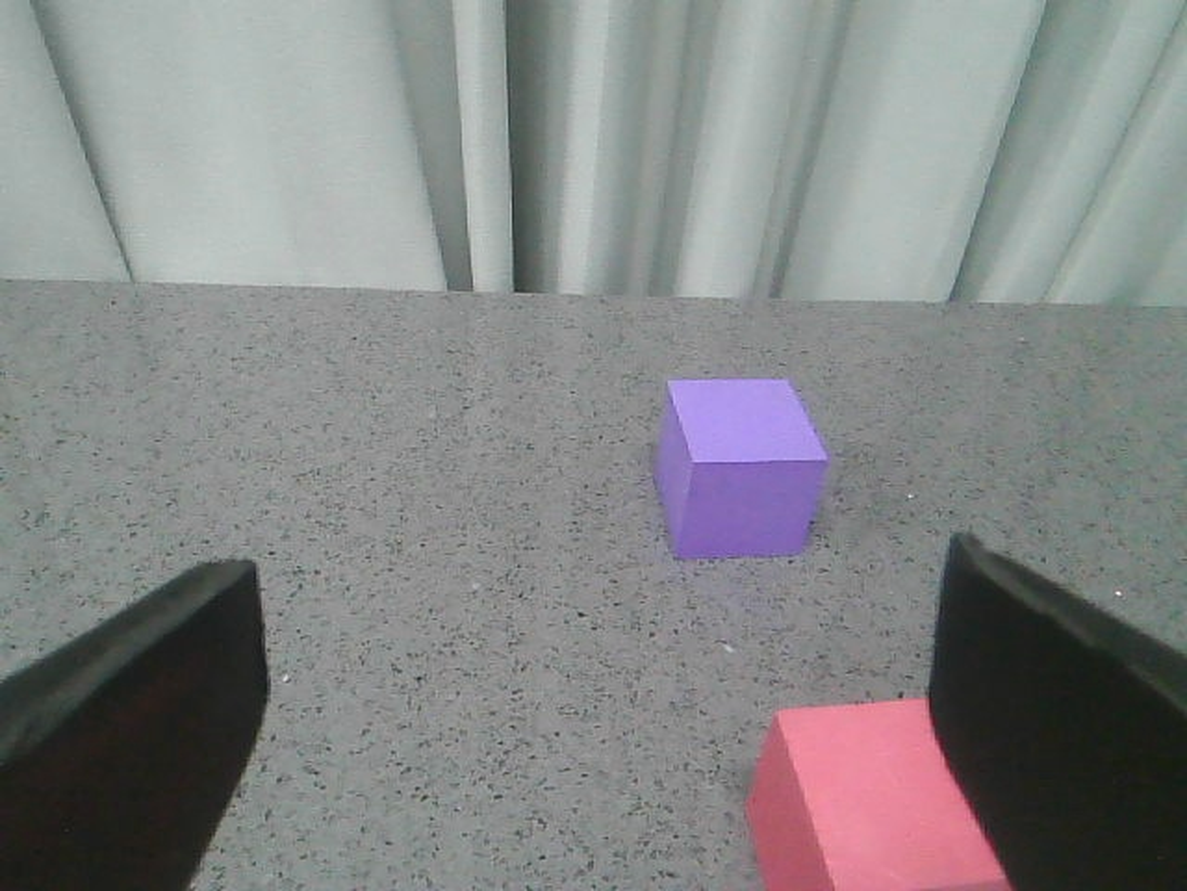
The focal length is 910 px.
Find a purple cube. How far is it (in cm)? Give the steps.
Pixel: (744, 459)
Edges: (739, 379), (744, 554)
Size in pixels = sqrt((744 - 739)^2 + (554 - 379)^2) = 175 px
Physical size: about 8.2 cm
Distance from the camera = focal length * physical size / size in pixels = 910 * 8.2 / 175 = 42.6 cm
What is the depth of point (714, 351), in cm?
56.6
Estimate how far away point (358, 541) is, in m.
0.417
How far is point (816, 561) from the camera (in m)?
0.426
